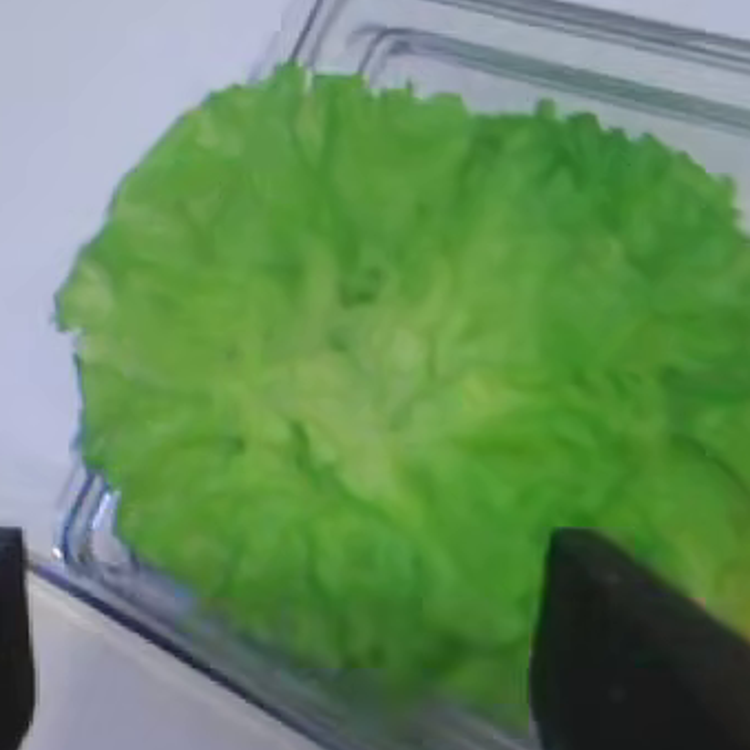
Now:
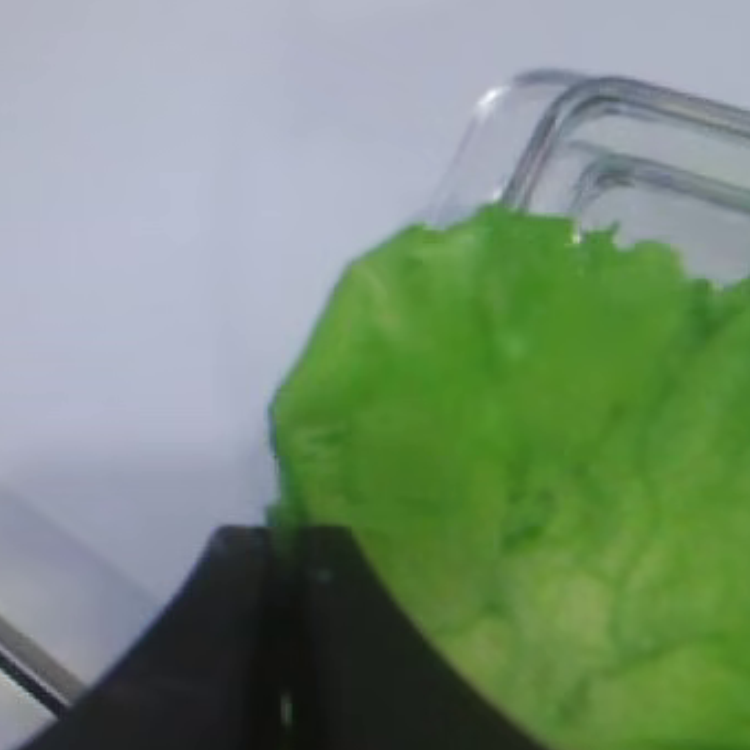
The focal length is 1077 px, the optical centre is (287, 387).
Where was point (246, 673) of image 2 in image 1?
on the gripper
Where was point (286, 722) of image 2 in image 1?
on the gripper
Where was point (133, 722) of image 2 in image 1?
on the gripper
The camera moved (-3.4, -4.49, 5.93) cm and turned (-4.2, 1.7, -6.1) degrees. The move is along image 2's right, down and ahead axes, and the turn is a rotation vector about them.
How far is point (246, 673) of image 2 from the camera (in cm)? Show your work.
Match in image 1: it moves with the camera, so can't triangulate
Depth by eye: about 8.7 cm
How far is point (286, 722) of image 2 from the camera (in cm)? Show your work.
Match in image 1: it moves with the camera, so can't triangulate
Depth by eye: about 12.0 cm
